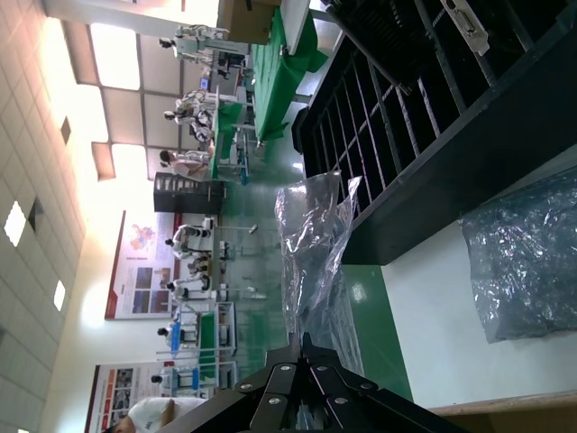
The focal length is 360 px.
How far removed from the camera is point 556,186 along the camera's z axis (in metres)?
0.37

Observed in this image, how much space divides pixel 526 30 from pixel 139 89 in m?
7.84

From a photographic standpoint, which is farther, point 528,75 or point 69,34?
point 69,34

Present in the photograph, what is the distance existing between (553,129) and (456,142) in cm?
9.5

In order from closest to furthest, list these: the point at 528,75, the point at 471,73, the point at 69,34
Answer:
the point at 528,75
the point at 471,73
the point at 69,34

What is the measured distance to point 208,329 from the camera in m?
5.97

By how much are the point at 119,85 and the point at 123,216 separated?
282.2 cm

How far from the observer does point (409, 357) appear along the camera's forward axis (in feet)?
1.99

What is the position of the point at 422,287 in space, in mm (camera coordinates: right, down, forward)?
(227, 121, 588)

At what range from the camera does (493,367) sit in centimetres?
44.7

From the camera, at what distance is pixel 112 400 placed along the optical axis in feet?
20.04

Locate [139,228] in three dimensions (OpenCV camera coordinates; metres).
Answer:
(-3.292, 0.309, 7.915)

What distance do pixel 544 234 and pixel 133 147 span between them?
862.5 centimetres

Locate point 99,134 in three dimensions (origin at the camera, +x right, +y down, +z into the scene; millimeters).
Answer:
(-4042, -1734, 7614)

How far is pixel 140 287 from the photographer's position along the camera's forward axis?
7.34 m

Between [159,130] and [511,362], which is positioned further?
[159,130]

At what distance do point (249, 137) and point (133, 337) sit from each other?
4.44 m

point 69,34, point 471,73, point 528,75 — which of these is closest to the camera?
point 528,75

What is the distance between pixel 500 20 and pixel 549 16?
39 millimetres

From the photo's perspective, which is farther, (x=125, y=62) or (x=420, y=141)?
(x=125, y=62)

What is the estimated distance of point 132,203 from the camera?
8.14 meters

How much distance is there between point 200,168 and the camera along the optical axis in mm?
6562

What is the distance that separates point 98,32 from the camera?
6184 millimetres
